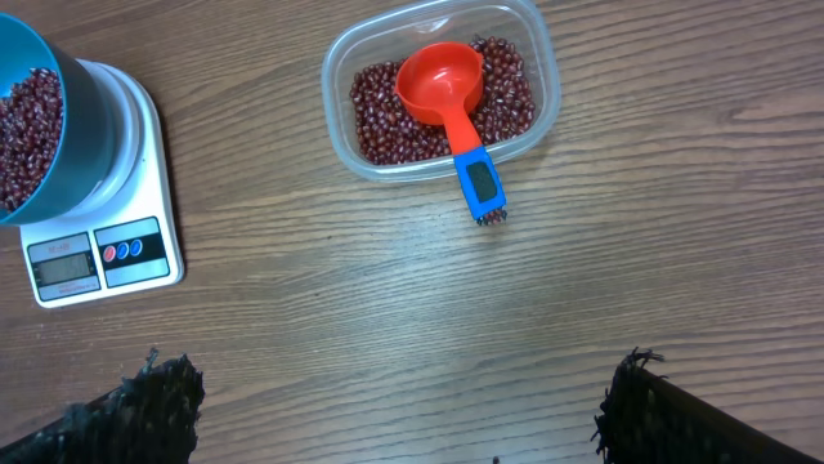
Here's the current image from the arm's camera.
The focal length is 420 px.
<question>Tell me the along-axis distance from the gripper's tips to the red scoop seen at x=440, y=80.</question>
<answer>Close to 27.9 centimetres.</answer>
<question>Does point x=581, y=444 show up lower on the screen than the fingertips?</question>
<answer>Yes.</answer>
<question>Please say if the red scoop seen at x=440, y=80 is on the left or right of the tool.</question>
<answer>Right, no doubt.</answer>
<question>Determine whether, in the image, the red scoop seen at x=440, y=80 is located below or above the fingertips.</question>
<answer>In the image, the red scoop seen at x=440, y=80 is above the fingertips.</answer>
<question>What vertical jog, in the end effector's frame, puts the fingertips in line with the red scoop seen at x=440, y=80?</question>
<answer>Estimate: 4.2 centimetres up.</answer>
